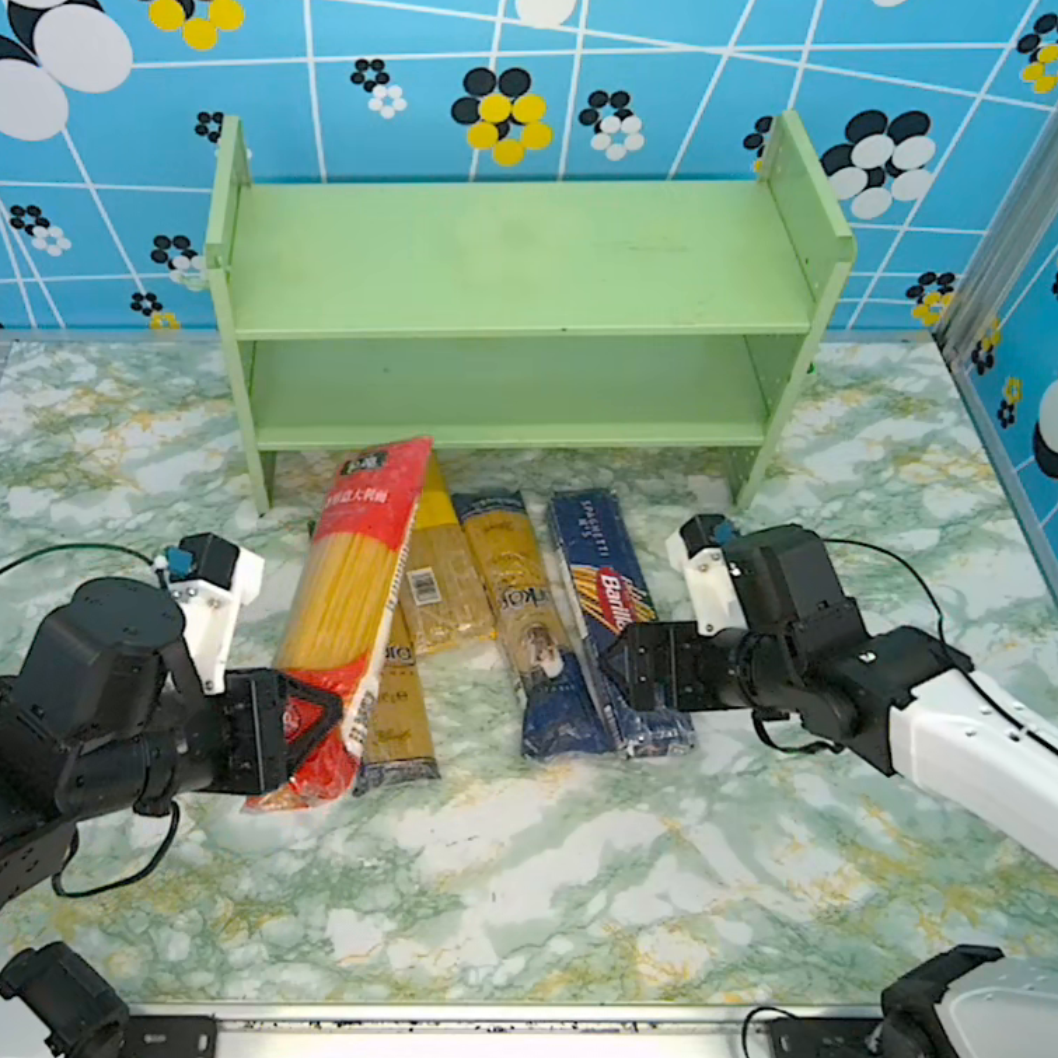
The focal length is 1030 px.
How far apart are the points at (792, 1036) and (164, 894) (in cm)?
49.0
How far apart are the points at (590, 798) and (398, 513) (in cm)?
33.9
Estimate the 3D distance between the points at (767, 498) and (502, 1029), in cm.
57.0
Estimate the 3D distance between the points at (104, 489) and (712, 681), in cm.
64.8
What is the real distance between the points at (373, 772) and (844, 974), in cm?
39.4
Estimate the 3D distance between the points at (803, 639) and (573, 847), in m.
0.309
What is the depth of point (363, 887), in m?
0.838
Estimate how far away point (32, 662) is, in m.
0.484
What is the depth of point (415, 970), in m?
0.800
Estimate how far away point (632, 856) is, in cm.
85.3
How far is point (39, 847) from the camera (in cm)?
46.6
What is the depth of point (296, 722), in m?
0.633
